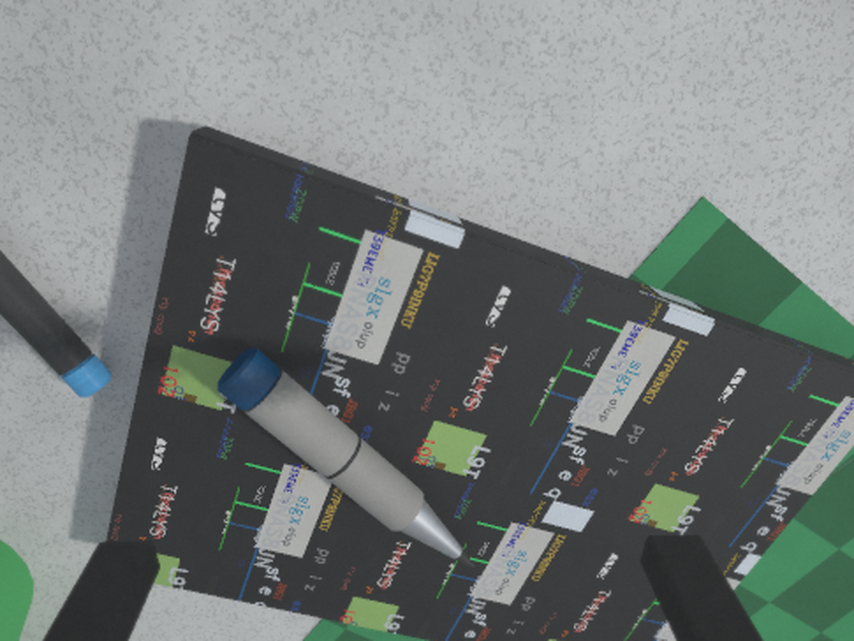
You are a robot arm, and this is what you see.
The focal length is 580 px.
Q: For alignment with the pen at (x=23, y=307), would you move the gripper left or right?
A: left
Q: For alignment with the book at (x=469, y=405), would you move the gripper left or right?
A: right
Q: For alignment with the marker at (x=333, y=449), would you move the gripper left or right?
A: left
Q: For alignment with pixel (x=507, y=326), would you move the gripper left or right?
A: right
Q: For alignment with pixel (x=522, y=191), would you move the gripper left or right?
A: right
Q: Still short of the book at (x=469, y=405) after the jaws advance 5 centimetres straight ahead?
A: yes
